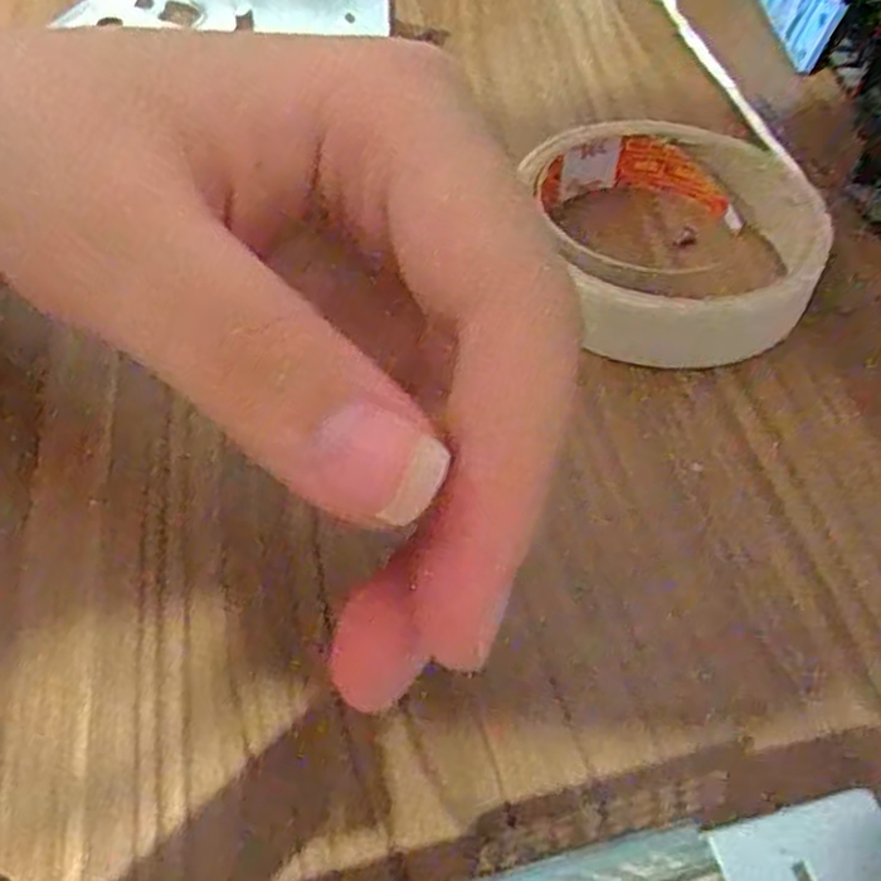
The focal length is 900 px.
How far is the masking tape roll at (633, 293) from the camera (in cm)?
25.7
